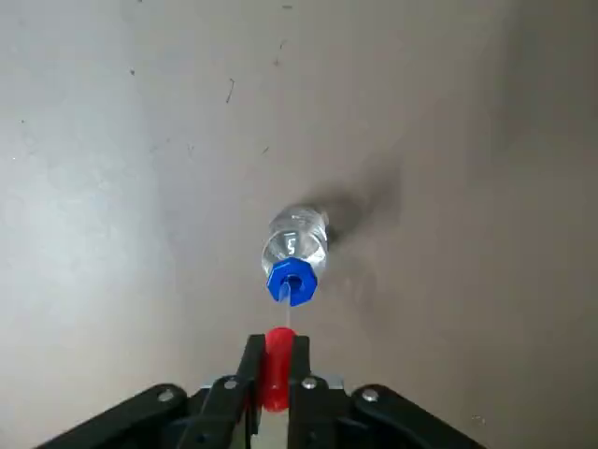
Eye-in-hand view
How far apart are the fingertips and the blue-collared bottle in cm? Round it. 14
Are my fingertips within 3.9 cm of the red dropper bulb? Yes
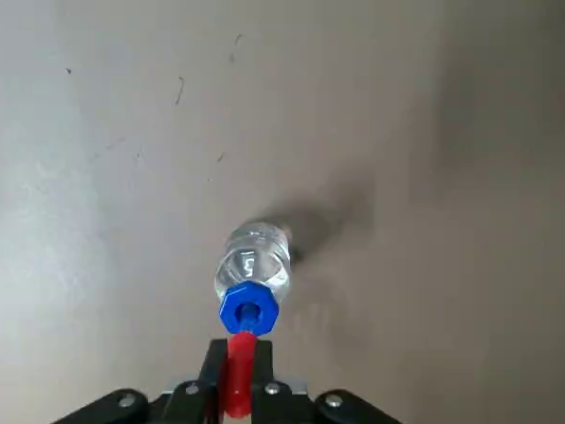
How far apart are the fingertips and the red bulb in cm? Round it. 2
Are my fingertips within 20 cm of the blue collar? Yes
